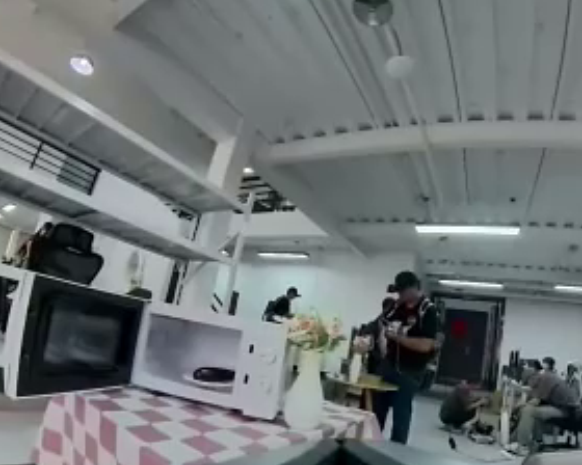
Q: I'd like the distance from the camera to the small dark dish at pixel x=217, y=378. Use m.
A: 0.777 meters
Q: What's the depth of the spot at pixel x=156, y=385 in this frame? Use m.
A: 0.769 meters
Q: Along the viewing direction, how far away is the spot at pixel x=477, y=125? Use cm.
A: 220.3 centimeters
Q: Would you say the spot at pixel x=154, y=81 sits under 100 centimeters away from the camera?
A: No
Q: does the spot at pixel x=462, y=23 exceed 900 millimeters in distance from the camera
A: Yes
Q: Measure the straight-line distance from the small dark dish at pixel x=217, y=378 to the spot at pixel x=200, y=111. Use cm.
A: 242.6 centimeters
